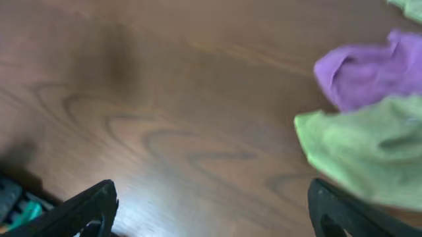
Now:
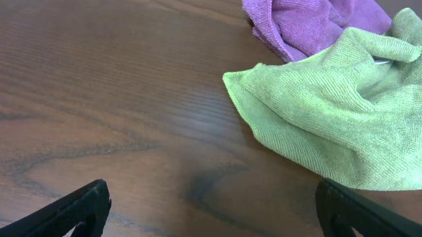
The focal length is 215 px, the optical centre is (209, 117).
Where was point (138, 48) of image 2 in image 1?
[244, 94]
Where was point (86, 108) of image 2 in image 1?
[218, 130]
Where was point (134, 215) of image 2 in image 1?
[241, 188]
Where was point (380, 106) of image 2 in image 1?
[393, 156]
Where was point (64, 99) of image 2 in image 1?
[207, 124]
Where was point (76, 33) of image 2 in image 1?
[210, 83]
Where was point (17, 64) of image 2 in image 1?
[184, 103]
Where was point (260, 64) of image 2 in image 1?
[319, 113]
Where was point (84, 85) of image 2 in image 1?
[216, 117]
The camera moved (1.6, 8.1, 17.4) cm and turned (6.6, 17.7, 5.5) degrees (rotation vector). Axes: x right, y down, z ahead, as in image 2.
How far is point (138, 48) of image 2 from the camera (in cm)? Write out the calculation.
Same point in image 1: (244, 94)
Lens distortion: small
With the camera's turn undone = (244, 94) rotated by (-6.6, -17.7, -5.5) degrees = (176, 119)
Shift in y = 119 - 48 = 71 px
Pixels from centre = 119 - 117 = 2 px
Depth = (focal length * move down - pixels from centre * move ahead) / shift = (215 * 8.1 - 2 * 17.4) / 71 = (1741.5 - 34.8) / 71 = 1706.7 / 71 = 24.0 cm
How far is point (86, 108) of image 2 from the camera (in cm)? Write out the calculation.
Same point in image 1: (218, 130)
Lens distortion: small
With the camera's turn undone = (218, 130) rotated by (-6.6, -17.7, -5.5) degrees = (152, 159)
Shift in x = 152 - 86 = 66 px
Pixels from centre = 152 - 209 = -57 px
Depth = (focal length * move right - pixels from centre * move ahead) / shift = (215 * 1.6 - (-57) * 17.4) / 66 = (344 - (-991.8)) / 66 = 1335.8 / 66 = 20.2 cm
